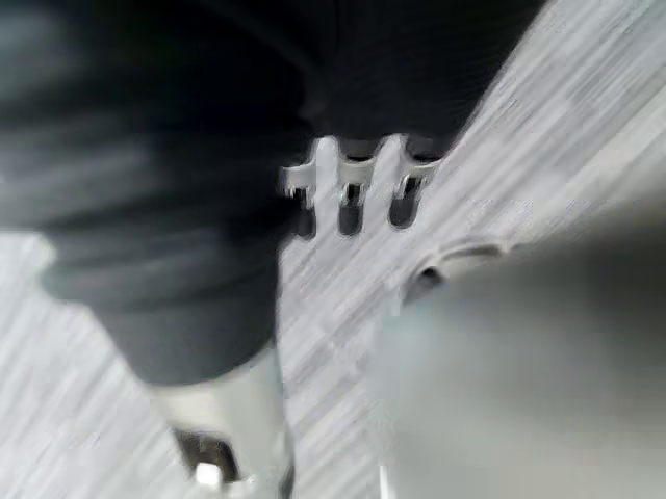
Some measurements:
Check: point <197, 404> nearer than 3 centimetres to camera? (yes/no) No.
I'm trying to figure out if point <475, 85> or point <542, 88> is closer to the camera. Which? point <475, 85>
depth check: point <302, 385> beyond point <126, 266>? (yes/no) Yes.
